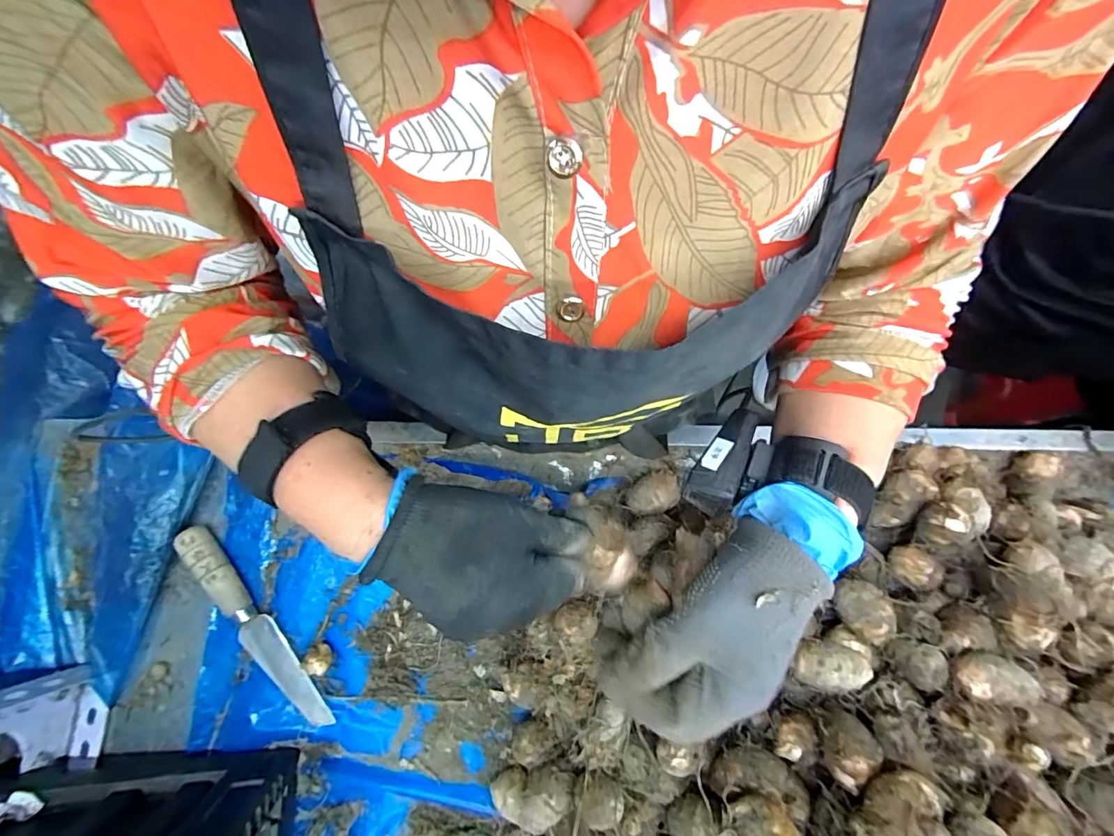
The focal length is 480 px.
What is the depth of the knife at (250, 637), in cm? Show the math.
Edges: (184, 530), (324, 727)
Physical span parallel to the image plane ≈ 21.1 cm
Span in pixels = √((324 - 184)² + (727 - 530)²) = 242 px
Depth = focal length · physical span / span in pixels = 480 · 21.1 / 242 = 41.9 cm
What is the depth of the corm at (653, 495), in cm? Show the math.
Edges: (626, 493), (680, 493)
Physical span parallel to the image plane ≈ 5.0 cm
Span in pixels = 680 - 626 = 54 px
Depth = focal length · physical span / span in pixels = 480 · 5.0 / 54 = 44.4 cm
